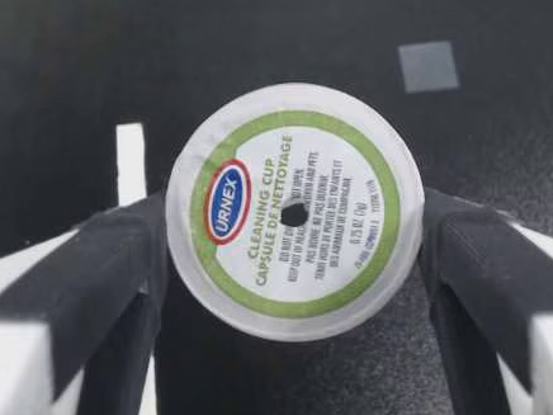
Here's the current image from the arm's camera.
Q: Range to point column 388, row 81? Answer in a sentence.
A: The distance between the lens and point column 388, row 81 is 27.1 centimeters.
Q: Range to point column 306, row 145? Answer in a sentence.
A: The distance between the lens and point column 306, row 145 is 12.3 centimeters.
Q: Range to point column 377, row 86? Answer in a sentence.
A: The distance between the lens and point column 377, row 86 is 27.1 centimeters.
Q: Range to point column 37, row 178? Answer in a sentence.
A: The distance between the lens and point column 37, row 178 is 26.5 centimeters.
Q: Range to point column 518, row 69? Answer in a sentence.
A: The distance between the lens and point column 518, row 69 is 27.1 centimeters.
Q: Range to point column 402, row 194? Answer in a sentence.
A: The distance between the lens and point column 402, row 194 is 12.2 centimeters.
